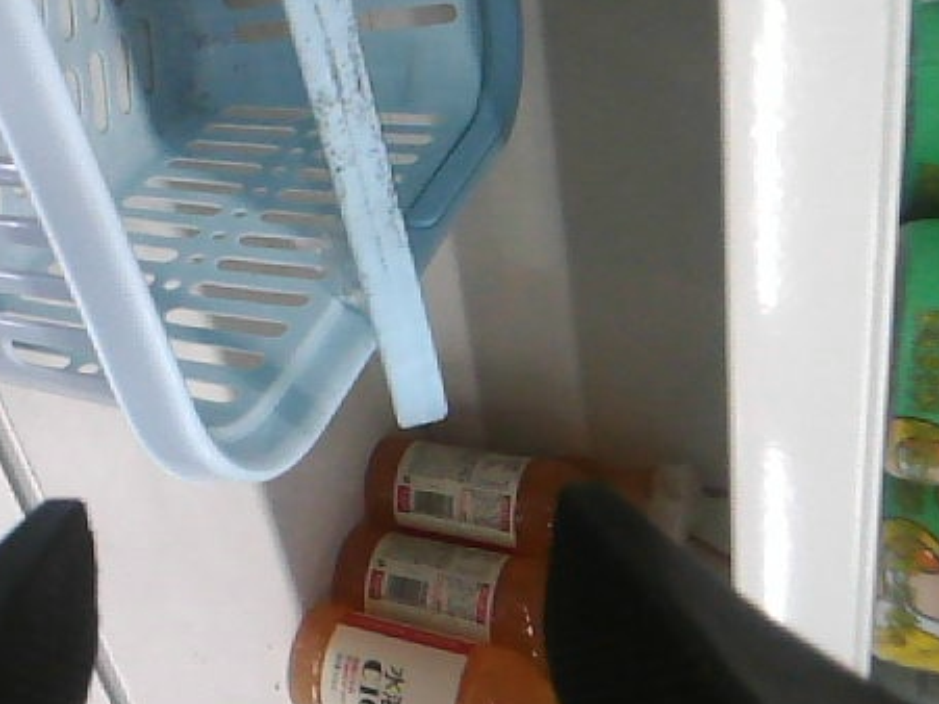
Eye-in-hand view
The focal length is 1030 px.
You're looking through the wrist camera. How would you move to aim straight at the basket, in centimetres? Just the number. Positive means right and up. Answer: [-5.1, +0.7]
